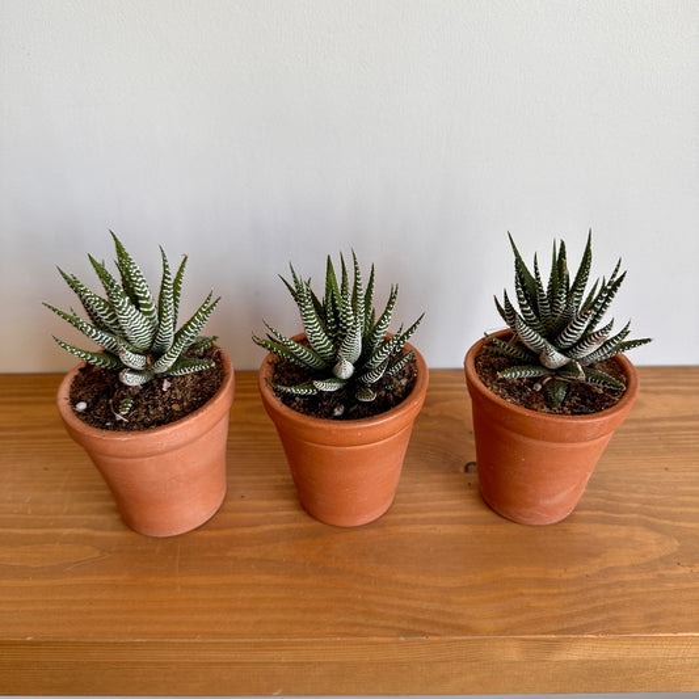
What's the depth of the clay pot located at (538, 449) in this frame? A rough figure will do. Use a full sentence. Answer: The camera's distance to the clay pot located at (538, 449) comes out to 414 millimetres.
Find the distance between the striped leaf located at (164, 310) and the point at (12, 184). A rough figure will do. Use a full sentence. Answer: The striped leaf located at (164, 310) and the point at (12, 184) are 137 millimetres apart.
How far away does the succulent plant located at (137, 323) sit from the point where this was shot? A rough figure will do. Use a full sentence. Answer: Measured from the camera, the succulent plant located at (137, 323) is 403 millimetres away.
Please determine how far apart the succulent plant located at (137, 323) and the zebra succulent located at (561, 325) are. A rough figure will do. Use a full sentence. Answer: Going straight from the succulent plant located at (137, 323) to the zebra succulent located at (561, 325) covers 206 millimetres.
Say the depth of the striped leaf located at (164, 310). A rough figure will do. Use a full sentence. Answer: The camera's distance to the striped leaf located at (164, 310) comes out to 411 millimetres.
Camera distance of the zebra succulent located at (561, 325)? A rough figure will do. Use a full sentence. Answer: Seen from the camera, the zebra succulent located at (561, 325) lies at a depth of 423 millimetres.
